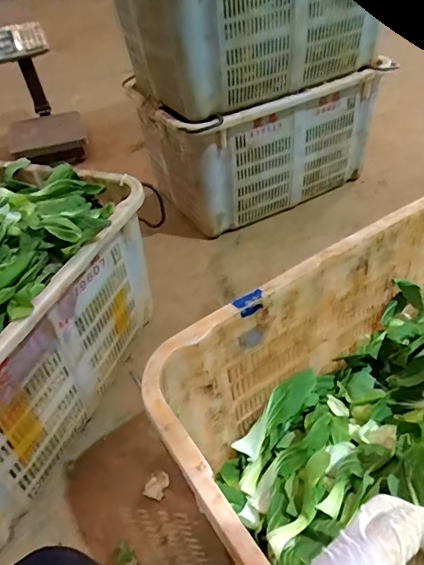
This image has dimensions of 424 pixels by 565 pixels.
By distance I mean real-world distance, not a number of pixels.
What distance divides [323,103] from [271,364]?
2.593ft

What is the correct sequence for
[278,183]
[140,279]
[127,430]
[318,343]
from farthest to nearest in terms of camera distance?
[278,183] > [140,279] > [127,430] > [318,343]

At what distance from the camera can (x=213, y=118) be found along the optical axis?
3.497 ft

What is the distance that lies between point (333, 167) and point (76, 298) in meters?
0.92

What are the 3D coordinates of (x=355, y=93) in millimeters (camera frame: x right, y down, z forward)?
(392, -519, 1229)

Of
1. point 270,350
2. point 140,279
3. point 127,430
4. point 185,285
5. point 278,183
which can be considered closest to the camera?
point 270,350

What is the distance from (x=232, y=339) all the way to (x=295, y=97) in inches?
30.74

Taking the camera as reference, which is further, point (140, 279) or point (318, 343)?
point (140, 279)

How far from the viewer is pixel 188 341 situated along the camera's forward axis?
1.913 feet

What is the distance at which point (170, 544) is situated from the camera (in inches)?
28.70

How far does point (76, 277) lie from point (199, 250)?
0.58 metres

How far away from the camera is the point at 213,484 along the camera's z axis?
44.0 centimetres

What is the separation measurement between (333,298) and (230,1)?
666mm

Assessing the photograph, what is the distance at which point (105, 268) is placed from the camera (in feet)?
2.75

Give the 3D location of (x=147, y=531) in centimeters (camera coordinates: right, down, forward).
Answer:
(-10.7, 41.6, 74.9)

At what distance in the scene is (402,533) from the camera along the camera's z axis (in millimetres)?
220

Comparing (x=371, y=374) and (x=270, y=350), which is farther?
(x=371, y=374)

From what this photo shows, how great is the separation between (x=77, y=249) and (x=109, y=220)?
8.0 centimetres

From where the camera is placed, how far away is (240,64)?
3.407ft

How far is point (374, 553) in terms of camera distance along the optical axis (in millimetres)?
216

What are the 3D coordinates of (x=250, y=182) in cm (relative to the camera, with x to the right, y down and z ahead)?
(10.6, -27.5, 123.6)

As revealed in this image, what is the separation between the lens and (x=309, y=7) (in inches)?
40.66

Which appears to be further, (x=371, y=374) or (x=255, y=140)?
(x=255, y=140)
